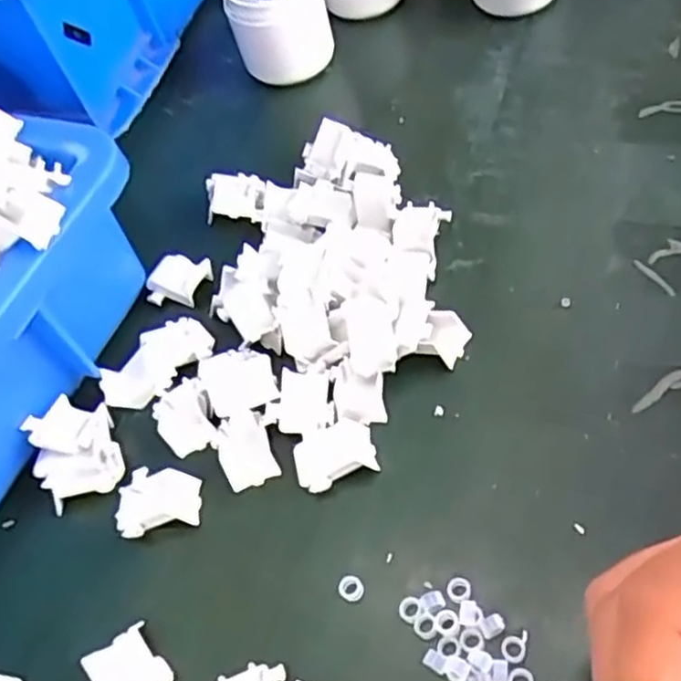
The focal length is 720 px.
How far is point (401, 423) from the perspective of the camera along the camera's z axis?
31.5 cm

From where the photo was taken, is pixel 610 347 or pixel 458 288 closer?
pixel 610 347

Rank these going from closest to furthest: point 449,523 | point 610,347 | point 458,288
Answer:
point 449,523 < point 610,347 < point 458,288

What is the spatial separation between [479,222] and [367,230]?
0.192ft

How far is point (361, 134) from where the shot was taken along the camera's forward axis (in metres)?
0.404

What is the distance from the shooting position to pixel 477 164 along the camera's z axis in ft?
1.321

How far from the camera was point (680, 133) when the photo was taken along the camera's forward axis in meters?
0.381

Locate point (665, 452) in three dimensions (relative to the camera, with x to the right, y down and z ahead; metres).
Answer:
(0.132, 0.045, 0.279)

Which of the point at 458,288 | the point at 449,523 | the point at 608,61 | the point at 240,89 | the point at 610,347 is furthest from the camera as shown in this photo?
the point at 240,89

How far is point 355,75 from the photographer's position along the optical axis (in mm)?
478

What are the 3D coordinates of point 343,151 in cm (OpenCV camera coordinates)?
(0.3, -10.0, 40.1)

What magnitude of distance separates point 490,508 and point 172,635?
13.5cm

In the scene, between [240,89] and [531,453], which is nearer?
[531,453]

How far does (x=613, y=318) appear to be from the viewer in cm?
32.3

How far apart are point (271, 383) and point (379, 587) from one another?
0.348 ft

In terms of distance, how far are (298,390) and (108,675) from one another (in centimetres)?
13.4

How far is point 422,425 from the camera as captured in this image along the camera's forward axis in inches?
12.30

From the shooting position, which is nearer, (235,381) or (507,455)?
(507,455)

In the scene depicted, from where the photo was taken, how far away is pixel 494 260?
35.9 centimetres

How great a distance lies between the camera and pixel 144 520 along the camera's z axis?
30.7 cm

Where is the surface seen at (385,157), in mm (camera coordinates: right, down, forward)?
(26, -99, 404)

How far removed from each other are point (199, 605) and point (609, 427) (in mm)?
183
